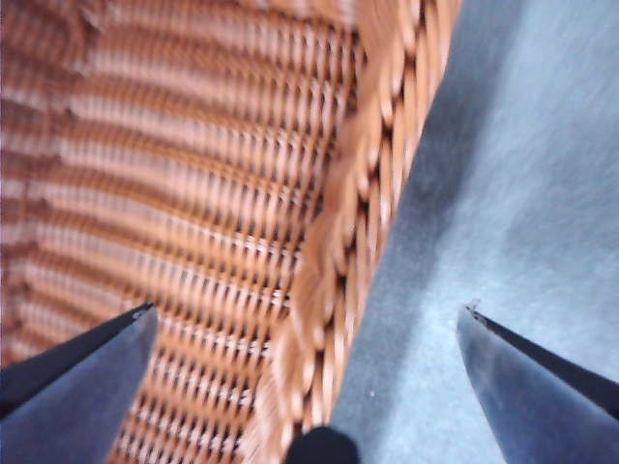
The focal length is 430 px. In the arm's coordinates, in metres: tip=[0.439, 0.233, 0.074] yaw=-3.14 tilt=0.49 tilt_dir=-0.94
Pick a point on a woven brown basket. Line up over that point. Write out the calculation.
Woven brown basket: pixel (207, 155)
Where the gripper would land: (316, 314)
Error right in the picture ≈ -0.062 m
Error up in the picture ≈ 0.059 m
Picture right, in the arm's axes = (cos(yaw), sin(yaw)) = (cos(-3.14), sin(-3.14)) = (-1.000, -0.002)
Picture up, in the arm's axes = (-sin(yaw), cos(yaw)) = (0.002, -1.000)
Move = error right · picture right + error up · picture up = -0.062 · (-1.000, -0.002) + 0.059 · (0.002, -1.000) = (0.062, -0.059) m
Goal = tip + move = (0.439, 0.233) + (0.062, -0.059) = (0.501, 0.174) m
Distance to move = √(0.062² + (-0.059)²) = 0.086 m
Lined up before moving (within 0.02 m)? 0.086 ≥ 0.02, so no
